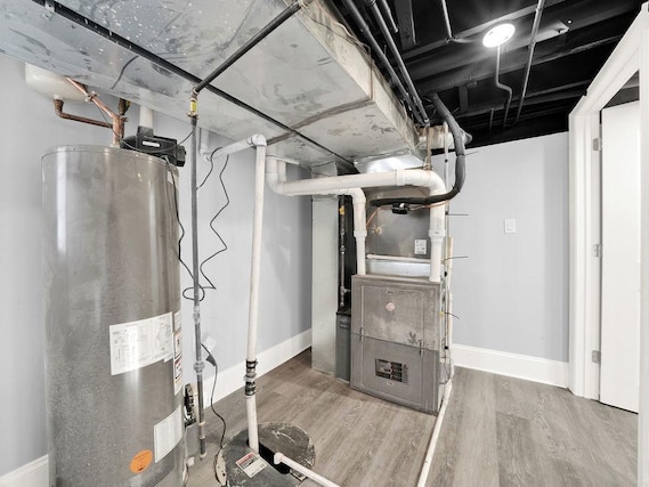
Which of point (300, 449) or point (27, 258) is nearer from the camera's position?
point (27, 258)

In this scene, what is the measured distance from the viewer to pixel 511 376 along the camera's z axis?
8.22ft

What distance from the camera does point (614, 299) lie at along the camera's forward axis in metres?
2.07

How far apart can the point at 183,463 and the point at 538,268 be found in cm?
300

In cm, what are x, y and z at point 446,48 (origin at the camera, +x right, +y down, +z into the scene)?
(74, -120, 163)

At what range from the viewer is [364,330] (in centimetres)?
221

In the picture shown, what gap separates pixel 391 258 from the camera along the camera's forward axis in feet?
7.91

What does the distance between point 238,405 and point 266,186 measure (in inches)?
73.9

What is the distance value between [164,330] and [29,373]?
2.71ft

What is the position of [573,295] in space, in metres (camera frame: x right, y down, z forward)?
(2.02, 0.43, 2.24)

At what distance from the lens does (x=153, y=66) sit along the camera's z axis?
3.51 feet

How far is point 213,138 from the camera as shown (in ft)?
6.48

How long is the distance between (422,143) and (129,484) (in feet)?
9.07

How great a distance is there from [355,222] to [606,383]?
89.2 inches

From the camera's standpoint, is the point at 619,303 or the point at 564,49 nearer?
the point at 564,49

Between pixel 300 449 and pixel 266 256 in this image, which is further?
pixel 266 256

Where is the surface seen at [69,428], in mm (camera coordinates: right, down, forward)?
(-918, 661, 859)

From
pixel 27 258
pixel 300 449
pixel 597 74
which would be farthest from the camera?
pixel 597 74

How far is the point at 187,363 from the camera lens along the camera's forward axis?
1802 millimetres

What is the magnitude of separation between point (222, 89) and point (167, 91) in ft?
0.94

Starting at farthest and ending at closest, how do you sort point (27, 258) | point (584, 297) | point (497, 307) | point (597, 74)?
point (497, 307) > point (584, 297) > point (597, 74) > point (27, 258)

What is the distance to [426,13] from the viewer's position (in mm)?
1439

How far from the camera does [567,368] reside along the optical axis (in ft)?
7.72
